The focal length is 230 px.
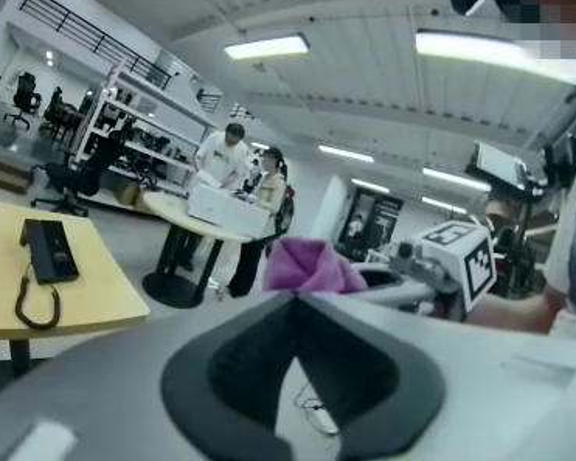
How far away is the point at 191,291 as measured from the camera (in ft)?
6.958

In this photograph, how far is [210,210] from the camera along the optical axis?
1743mm

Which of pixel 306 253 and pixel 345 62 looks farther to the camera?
pixel 345 62

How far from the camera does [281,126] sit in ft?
16.274

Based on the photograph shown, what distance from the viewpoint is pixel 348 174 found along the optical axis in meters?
4.809

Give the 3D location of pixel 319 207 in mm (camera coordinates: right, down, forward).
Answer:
(624, -459, 4674)

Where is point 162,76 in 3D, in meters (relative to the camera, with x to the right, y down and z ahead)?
(-4.880, -5.641, 7.026)

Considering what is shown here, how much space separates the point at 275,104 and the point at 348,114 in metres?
1.445

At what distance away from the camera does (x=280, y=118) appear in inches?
183.19

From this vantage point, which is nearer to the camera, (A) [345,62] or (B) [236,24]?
(B) [236,24]

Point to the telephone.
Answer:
(50, 252)

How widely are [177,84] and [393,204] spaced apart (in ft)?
26.305

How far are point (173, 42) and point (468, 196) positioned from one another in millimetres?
5943

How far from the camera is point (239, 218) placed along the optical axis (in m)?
1.842

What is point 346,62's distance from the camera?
215.8 centimetres

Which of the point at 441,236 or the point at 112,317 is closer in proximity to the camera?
the point at 441,236

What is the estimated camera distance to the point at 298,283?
0.649 ft

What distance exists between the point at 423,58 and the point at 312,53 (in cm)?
124.0
